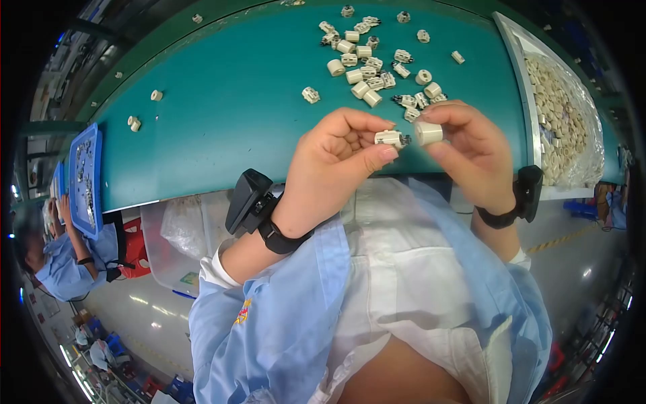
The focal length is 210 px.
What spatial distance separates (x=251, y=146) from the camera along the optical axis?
10.74 inches

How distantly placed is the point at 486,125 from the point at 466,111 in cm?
2.1

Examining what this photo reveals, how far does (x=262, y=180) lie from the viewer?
0.625 feet

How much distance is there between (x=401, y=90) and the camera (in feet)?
0.808

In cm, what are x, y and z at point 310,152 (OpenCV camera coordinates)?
(-1.3, -4.5, 15.5)

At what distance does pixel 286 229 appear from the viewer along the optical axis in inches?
7.54

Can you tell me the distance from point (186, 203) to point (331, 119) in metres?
1.008

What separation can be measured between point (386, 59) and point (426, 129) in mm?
182

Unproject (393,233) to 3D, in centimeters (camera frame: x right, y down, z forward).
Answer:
(6.7, 2.2, 19.9)

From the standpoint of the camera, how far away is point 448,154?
0.141 meters

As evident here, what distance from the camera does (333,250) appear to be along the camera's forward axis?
0.181 m

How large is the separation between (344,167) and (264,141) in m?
0.162

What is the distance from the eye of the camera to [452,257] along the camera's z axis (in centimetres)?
16.4

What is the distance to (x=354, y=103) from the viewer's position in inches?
9.90

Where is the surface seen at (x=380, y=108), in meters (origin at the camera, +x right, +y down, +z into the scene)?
(0.075, -0.145, 0.257)

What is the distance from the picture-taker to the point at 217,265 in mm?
264
